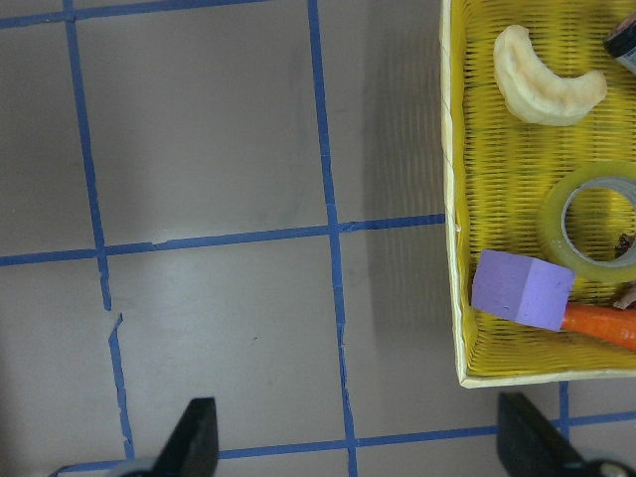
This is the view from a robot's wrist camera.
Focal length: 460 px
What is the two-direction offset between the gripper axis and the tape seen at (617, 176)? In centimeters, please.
Move 25.5 centimeters to the right and 8.8 centimeters up.
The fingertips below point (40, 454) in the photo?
No.
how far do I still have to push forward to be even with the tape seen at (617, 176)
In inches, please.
10.6 inches or so.
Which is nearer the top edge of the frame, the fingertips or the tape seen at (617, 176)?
The tape seen at (617, 176) is nearer the top of the frame than the fingertips.
